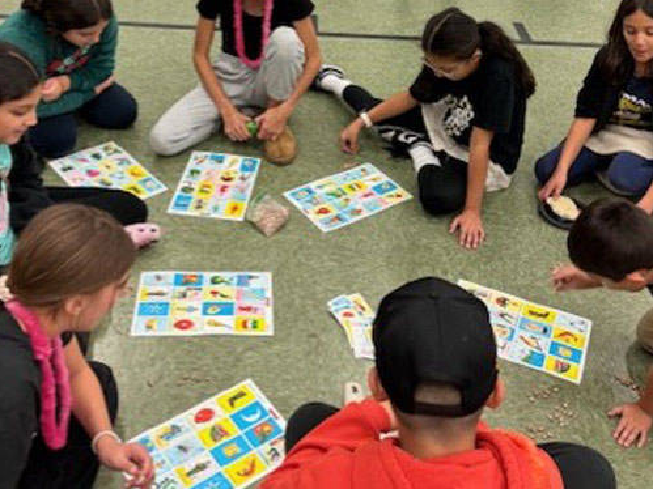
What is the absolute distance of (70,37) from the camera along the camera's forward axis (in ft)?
7.32

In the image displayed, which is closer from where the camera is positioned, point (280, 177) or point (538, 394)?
point (538, 394)

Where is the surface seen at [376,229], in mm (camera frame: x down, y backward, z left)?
(-50, -2360, -164)

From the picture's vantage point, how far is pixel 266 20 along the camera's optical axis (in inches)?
101

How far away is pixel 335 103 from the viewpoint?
2.95m

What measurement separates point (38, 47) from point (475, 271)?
157 cm

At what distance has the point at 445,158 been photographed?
8.32ft

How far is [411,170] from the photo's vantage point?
2.63m

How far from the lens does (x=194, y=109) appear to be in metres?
2.64

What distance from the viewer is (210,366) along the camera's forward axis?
6.16ft

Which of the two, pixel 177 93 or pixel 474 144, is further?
pixel 177 93

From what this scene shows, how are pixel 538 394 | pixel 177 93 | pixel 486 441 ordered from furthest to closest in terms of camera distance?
pixel 177 93
pixel 538 394
pixel 486 441

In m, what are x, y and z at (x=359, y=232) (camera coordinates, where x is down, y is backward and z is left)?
(-0.04, -2.34, -0.11)

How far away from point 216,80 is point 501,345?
4.70ft

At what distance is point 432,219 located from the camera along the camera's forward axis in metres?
2.43

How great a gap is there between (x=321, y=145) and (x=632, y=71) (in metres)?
1.10

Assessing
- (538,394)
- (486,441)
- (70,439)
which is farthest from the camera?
(538,394)

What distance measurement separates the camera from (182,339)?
76.3 inches

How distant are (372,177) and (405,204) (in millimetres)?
182

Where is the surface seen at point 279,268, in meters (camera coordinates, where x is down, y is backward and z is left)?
(0.07, -2.18, 0.15)

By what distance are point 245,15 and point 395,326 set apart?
188 centimetres

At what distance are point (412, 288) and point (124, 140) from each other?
1.88 metres

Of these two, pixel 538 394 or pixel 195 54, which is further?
pixel 195 54
